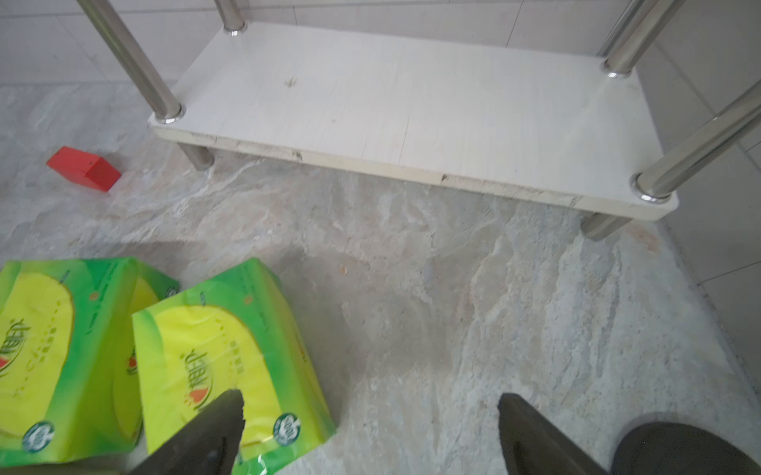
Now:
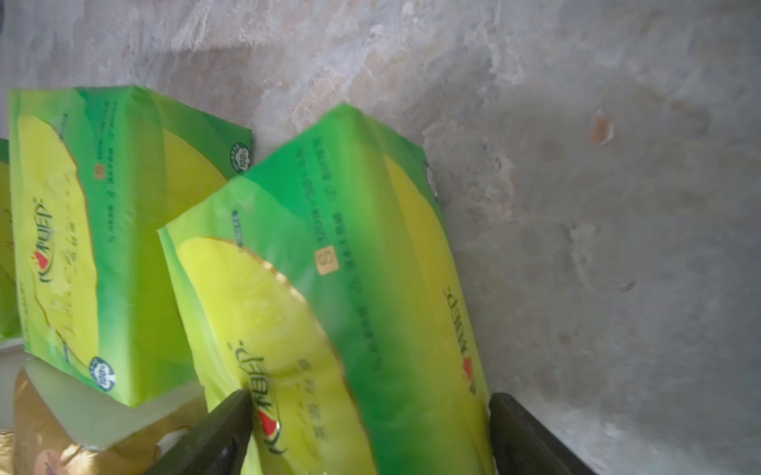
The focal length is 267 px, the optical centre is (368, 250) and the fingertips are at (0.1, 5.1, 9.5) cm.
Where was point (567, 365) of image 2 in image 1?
[351, 363]
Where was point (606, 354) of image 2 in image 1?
[363, 352]
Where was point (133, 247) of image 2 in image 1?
[103, 335]
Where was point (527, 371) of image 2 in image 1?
[336, 373]
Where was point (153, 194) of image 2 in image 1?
[122, 307]
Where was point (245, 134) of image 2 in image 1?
[175, 282]
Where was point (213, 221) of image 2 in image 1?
[185, 299]
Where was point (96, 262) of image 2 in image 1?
[70, 348]
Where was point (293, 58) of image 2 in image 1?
[211, 247]
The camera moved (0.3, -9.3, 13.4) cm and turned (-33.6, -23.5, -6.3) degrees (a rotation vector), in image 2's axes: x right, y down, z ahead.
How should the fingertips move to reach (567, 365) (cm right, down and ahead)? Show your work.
In image 1: (351, 363)
Lens distortion: small
With the camera's turn undone = (351, 363) rotated by (33.6, 23.5, 6.3) degrees = (461, 203)
Disparity in y = 203 − 365 = -162 px
Pixels from centre = 203 − 250 = -47 px
Depth = (focal length × move down − pixels from centre × move ahead) ÷ disparity = (267 × (-9.3) − (-47) × 13.4) ÷ (-162) = (-2483.1 − (-629.8)) ÷ (-162) = -1853.3 ÷ (-162) = 11.4 cm
Right of the camera ≈ 8.5 cm
Down from the camera ≈ 4.6 cm
From the fingertips = (right, down, depth) − fingertips = (8.5, 4.6, 11.4) − (0.1, 5.1, 9.5) = (8.4, -0.5, 1.9) cm
Between the fingers? no
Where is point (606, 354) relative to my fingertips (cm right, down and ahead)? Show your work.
In image 1: (363, 352)
Lens distortion: small
With the camera's turn undone = (363, 352) rotated by (33.6, 23.5, 6.3) degrees = (476, 195)
Disparity in y = 195 − 354 = -159 px
Pixels from centre = 195 − 250 = -55 px
Depth = (focal length × move down − pixels from centre × move ahead) ÷ disparity = (267 × (-9.3) − (-55) × 13.4) ÷ (-159) = (-2483.1 − (-737)) ÷ (-159) = -1746.1 ÷ (-159) = 11.0 cm
Right of the camera ≈ 9.9 cm
Down from the camera ≈ 3.9 cm
From the fingertips = (right, down, depth) − fingertips = (9.9, 3.9, 11.0) − (0.1, 5.1, 9.5) = (9.8, -1.2, 1.5) cm
Between the fingers? no
